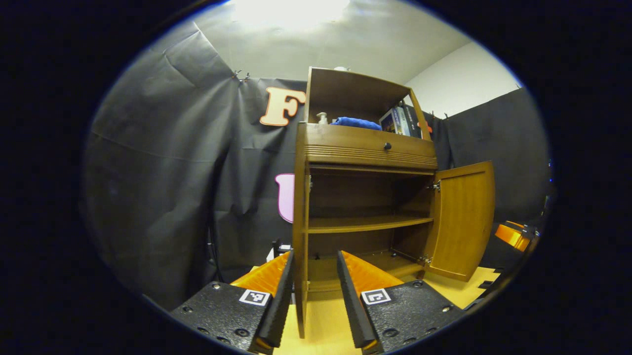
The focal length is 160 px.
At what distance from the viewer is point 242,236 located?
69.0cm

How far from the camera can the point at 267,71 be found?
3.329 feet

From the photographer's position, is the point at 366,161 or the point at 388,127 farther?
the point at 388,127

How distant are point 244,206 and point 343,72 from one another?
0.875 metres

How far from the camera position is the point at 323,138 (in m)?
0.465

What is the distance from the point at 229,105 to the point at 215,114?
131mm

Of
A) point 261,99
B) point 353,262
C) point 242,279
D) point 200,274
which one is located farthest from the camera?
point 261,99

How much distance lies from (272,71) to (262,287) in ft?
5.021

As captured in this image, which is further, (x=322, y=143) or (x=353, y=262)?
(x=322, y=143)

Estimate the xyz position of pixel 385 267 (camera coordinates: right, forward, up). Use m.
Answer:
(0.324, 0.575, -0.467)

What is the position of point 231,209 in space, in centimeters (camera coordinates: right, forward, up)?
(-38.8, 64.5, -15.8)

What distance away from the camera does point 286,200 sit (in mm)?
794

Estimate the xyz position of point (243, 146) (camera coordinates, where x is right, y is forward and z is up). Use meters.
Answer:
(-0.378, 0.745, 0.198)

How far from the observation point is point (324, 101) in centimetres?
80.9

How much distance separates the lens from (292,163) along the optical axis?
2.703 ft

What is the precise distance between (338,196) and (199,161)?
0.662m

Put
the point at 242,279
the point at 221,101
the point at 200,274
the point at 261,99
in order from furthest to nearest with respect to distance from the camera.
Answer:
the point at 261,99 > the point at 221,101 > the point at 200,274 > the point at 242,279

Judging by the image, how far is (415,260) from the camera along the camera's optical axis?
552 millimetres

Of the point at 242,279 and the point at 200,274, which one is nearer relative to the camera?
the point at 242,279

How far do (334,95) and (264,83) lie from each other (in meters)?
0.476

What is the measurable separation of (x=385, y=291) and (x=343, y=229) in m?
0.395

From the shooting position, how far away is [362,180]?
2.611ft

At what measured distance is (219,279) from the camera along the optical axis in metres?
0.521
